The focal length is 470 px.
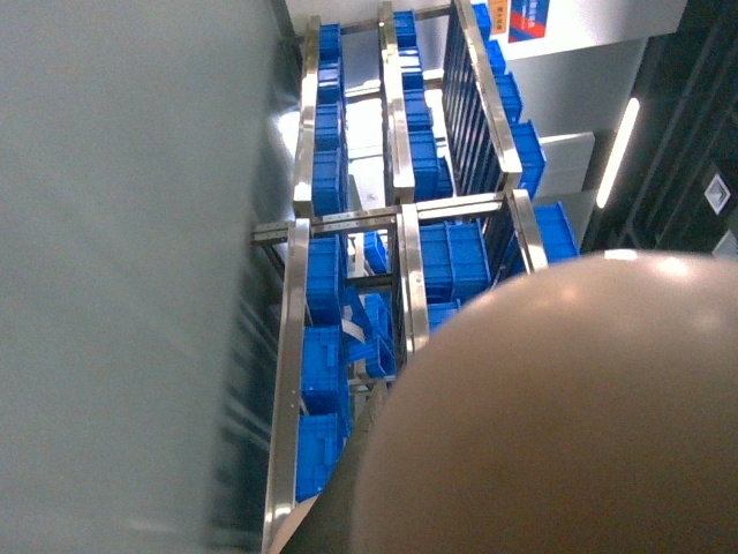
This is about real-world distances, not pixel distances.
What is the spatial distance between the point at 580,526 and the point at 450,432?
0.019 m

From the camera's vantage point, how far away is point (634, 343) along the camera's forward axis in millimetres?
60

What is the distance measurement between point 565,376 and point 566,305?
12mm

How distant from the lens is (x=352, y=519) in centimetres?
8.0

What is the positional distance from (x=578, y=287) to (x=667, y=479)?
0.027 metres

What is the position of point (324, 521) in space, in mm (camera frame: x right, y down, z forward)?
(-10, 44, 87)

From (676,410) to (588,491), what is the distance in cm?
1.5

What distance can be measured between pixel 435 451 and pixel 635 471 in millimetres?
25

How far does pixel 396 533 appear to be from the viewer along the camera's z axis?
2.59 inches

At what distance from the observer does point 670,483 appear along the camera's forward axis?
2.10 inches

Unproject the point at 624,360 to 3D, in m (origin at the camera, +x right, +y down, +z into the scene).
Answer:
(0.032, 0.009, 0.059)

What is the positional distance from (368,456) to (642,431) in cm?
4.2

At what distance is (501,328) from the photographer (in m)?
0.069

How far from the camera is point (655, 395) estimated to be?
5.7cm

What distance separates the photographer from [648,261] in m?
0.072

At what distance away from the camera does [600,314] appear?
65 mm

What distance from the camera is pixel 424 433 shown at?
68 mm

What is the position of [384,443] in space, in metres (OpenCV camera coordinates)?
(0.001, 0.025, 0.074)
